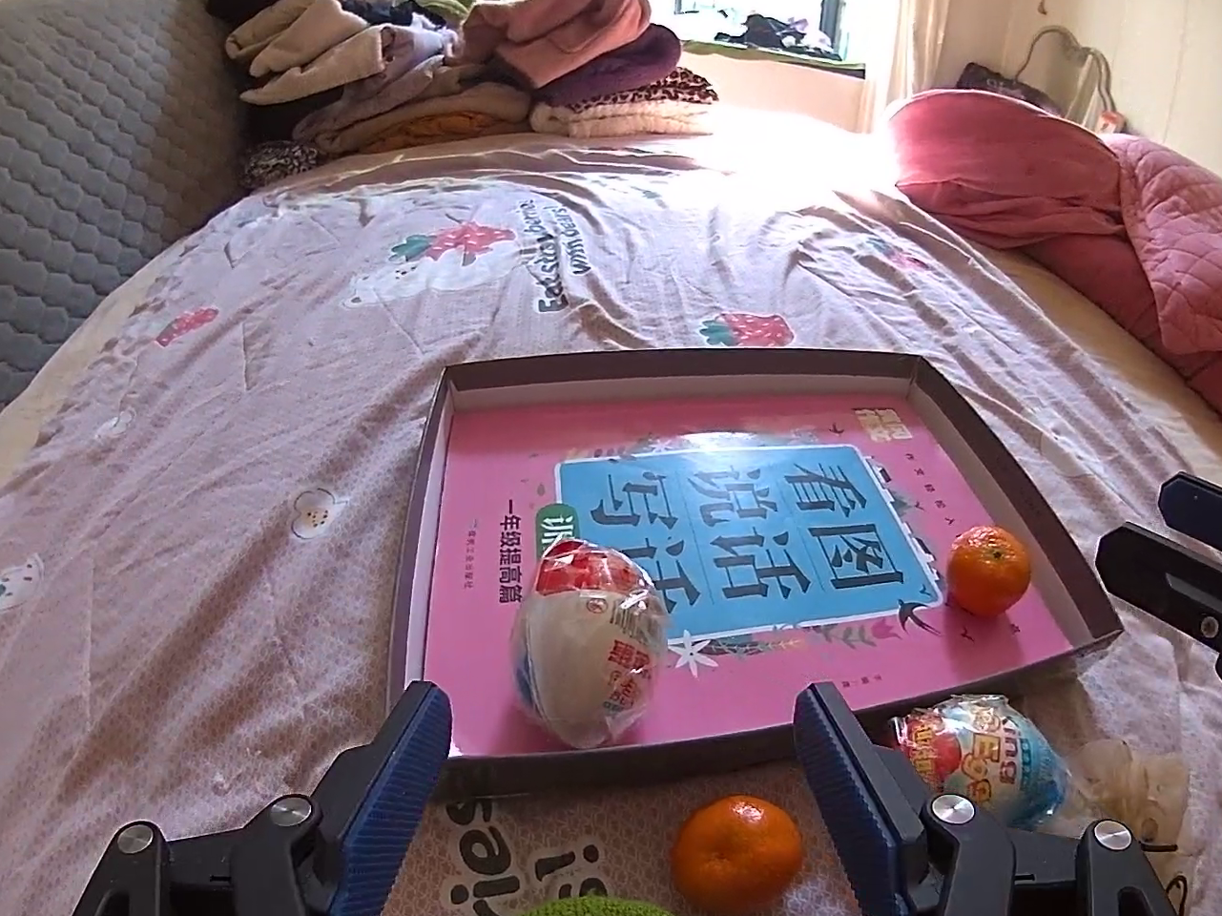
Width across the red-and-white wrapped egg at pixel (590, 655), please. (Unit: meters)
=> 0.047 m
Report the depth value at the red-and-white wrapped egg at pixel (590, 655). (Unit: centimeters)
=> 17.2 cm
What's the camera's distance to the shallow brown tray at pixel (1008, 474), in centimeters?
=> 27.2 cm
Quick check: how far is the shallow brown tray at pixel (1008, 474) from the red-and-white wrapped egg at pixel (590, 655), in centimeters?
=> 25.0 cm
